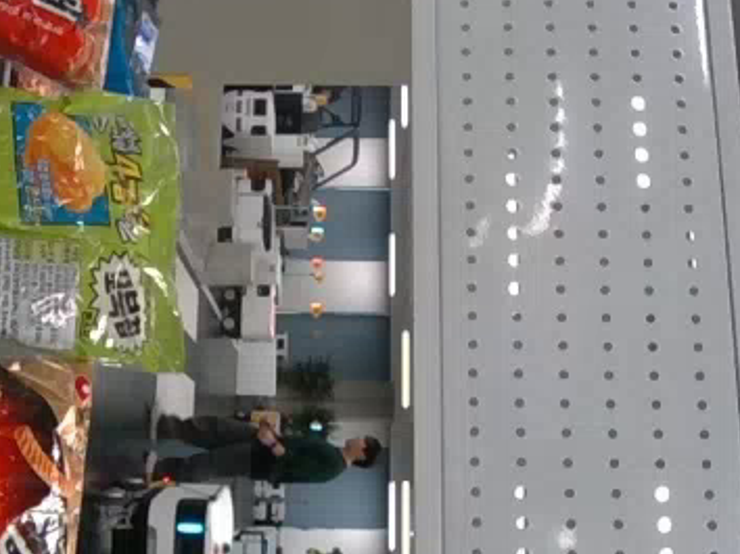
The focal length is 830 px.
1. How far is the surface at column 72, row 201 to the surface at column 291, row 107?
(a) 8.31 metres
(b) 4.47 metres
(a) 8.31 metres
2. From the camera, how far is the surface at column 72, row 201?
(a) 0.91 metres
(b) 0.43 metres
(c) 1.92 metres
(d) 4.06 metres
(b) 0.43 metres
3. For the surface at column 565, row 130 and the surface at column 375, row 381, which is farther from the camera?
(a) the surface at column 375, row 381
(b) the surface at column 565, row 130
(a) the surface at column 375, row 381
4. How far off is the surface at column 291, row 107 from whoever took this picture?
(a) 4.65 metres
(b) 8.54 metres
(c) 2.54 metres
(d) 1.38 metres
(b) 8.54 metres
